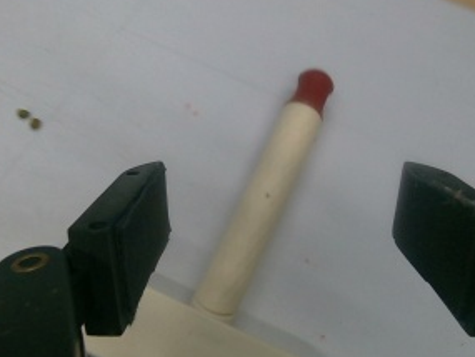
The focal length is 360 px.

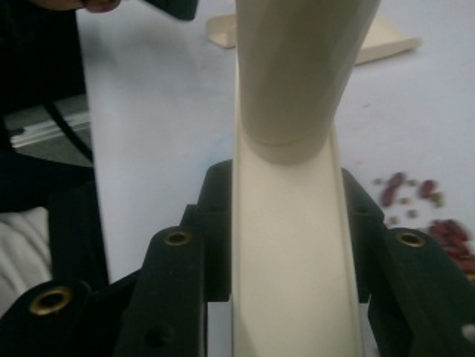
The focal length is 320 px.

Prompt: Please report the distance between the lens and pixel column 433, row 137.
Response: The camera is 0.242m from pixel column 433, row 137.

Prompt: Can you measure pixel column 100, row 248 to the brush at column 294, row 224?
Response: Best guess: 0.218m.

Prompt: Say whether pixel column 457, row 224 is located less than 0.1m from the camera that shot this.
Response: no

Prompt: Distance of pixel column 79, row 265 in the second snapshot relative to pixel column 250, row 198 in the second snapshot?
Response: Around 0.210m.

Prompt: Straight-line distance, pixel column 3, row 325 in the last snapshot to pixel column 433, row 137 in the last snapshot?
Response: 0.272m or so.

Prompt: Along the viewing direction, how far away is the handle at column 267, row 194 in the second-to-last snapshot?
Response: About 0.187m.

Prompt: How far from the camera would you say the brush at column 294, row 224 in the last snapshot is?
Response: Its depth is about 0.079m.

